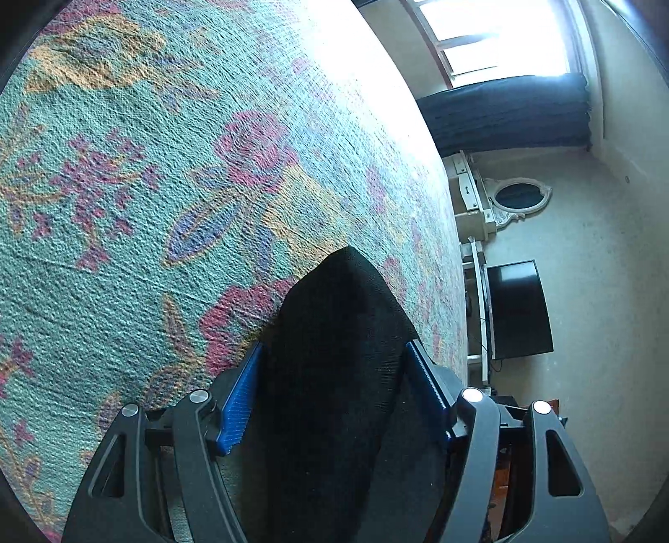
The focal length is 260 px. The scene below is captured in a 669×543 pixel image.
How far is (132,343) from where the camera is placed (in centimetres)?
7.9

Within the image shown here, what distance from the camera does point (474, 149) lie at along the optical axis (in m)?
2.887

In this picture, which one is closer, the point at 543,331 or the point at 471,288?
the point at 543,331

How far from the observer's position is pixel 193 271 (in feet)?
0.370

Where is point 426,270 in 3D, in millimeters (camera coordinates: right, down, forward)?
(190, -3, 506)

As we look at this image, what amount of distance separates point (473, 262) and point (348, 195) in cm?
234.4

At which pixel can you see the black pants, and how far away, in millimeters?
(343,301), 137 millimeters

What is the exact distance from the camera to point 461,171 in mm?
2718

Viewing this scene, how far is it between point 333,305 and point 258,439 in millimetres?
90

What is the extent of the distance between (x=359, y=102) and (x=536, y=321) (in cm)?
208.0

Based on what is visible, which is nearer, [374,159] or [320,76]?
[320,76]

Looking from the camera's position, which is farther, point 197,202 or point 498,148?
point 498,148

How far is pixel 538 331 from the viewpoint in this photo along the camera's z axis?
1.498 metres

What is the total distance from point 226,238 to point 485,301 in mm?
2331

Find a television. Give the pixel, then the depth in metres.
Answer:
[519,309], 1.728 metres

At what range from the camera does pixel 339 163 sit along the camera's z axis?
0.264 meters

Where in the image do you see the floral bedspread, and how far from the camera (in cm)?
(167, 167), 10.3 cm

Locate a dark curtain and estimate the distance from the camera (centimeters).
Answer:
(502, 117), 233.5 centimeters

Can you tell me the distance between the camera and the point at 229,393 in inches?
3.57

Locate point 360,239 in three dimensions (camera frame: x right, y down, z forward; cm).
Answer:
(2.8, -3.4, 27.4)

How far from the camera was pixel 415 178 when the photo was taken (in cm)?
59.8

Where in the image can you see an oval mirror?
[517, 196]
